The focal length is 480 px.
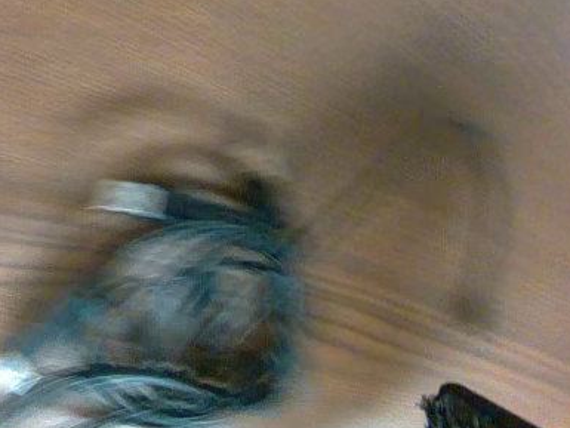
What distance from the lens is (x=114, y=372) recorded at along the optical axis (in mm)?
194

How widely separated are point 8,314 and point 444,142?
0.751 ft

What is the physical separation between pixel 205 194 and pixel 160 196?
2.0cm

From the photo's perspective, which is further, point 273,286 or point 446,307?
point 446,307

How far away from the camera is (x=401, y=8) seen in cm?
23.5

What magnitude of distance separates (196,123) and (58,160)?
0.06 meters

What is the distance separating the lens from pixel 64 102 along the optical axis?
0.16 m

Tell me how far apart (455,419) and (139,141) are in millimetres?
138

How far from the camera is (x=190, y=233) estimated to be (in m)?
0.20

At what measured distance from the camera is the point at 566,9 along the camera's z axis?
30.4cm

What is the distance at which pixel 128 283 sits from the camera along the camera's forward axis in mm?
188

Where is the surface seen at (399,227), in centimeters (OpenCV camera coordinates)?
(6.0, 0.7, 26.9)

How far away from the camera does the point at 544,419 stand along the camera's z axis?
0.42 m

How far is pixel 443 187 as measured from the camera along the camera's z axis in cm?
28.2

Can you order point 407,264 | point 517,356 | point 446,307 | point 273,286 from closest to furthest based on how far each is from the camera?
1. point 273,286
2. point 407,264
3. point 446,307
4. point 517,356

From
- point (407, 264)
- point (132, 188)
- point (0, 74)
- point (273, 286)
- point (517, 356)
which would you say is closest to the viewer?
point (0, 74)

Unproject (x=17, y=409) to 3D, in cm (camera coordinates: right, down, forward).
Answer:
(-10.6, 7.8, 17.3)

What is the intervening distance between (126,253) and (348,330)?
13.6cm

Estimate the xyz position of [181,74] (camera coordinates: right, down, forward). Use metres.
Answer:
(-0.040, -0.053, 0.182)

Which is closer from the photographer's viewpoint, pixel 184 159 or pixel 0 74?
pixel 0 74

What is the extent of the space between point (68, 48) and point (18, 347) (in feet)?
0.37

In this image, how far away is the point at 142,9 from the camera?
169 millimetres
